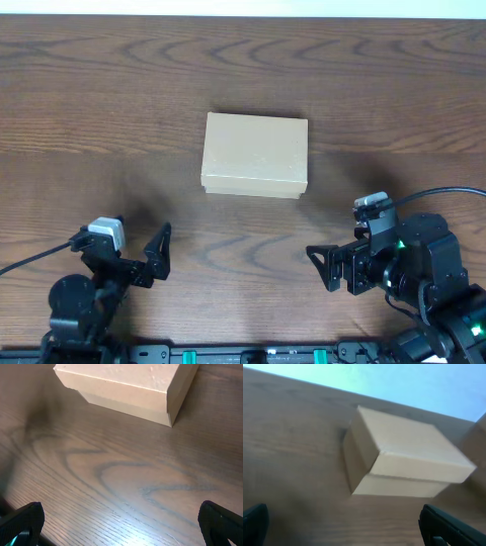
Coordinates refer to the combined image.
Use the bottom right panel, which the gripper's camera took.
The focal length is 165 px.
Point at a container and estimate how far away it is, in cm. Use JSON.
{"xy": [408, 455], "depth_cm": 23.1}
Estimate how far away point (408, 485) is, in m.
0.295
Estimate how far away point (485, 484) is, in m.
0.459
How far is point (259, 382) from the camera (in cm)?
45.9
